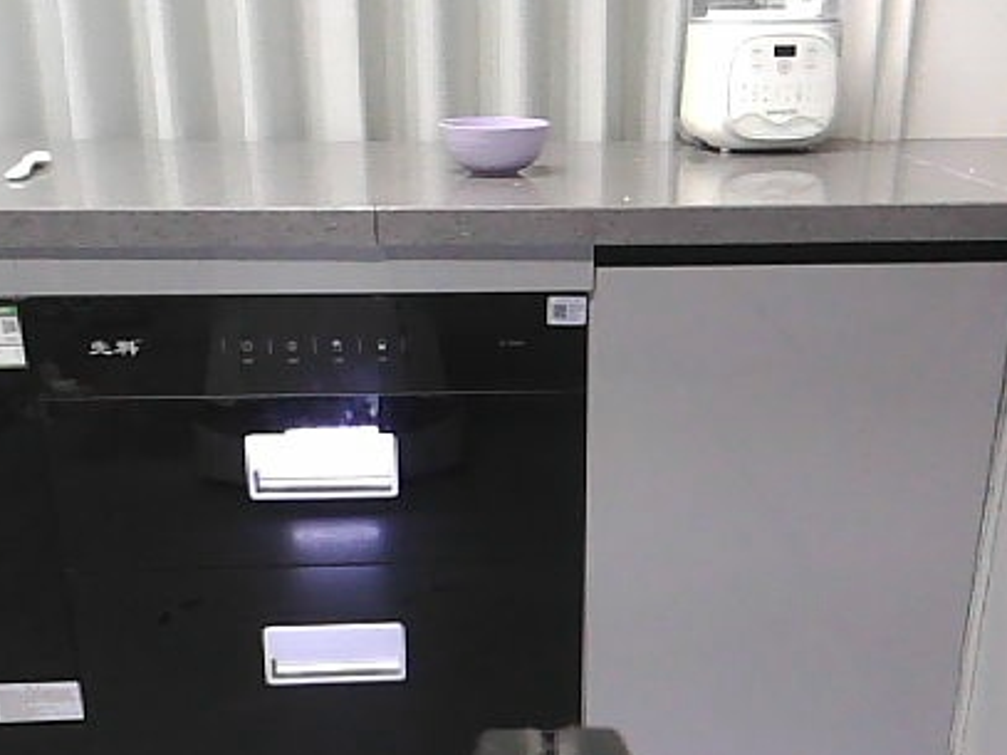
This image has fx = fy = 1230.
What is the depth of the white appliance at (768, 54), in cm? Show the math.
Real size ≈ 20.1 cm
Edge pixels: (684, 54), (837, 54)
Size in pixels = 837 − 684 = 153 px
Depth = focal length × real size ÷ size in pixels = 1230 × 20.1 ÷ 153 = 161.6 cm
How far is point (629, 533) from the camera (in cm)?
139.6
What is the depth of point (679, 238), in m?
1.261
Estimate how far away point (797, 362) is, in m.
1.324
